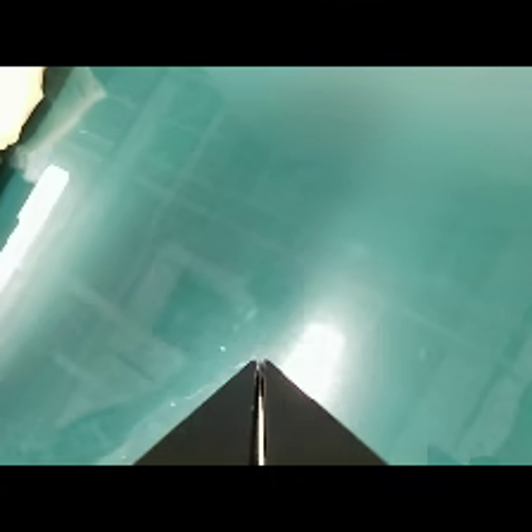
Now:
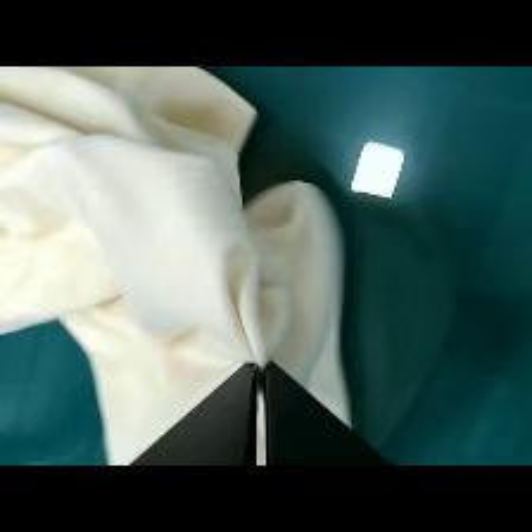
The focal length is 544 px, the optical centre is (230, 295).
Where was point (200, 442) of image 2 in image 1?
on the gripper
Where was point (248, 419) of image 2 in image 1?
on the gripper
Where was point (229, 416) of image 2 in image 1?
on the gripper
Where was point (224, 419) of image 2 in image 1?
on the gripper
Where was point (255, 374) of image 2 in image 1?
on the gripper
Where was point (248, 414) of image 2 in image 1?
on the gripper
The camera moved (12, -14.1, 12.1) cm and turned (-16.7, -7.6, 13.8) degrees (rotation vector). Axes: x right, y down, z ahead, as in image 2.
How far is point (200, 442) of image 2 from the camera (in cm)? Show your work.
In image 1: it moves with the camera, so can't triangulate
Depth ≈ 11.2 cm
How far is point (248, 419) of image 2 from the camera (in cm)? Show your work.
In image 1: it moves with the camera, so can't triangulate
Depth ≈ 12.4 cm
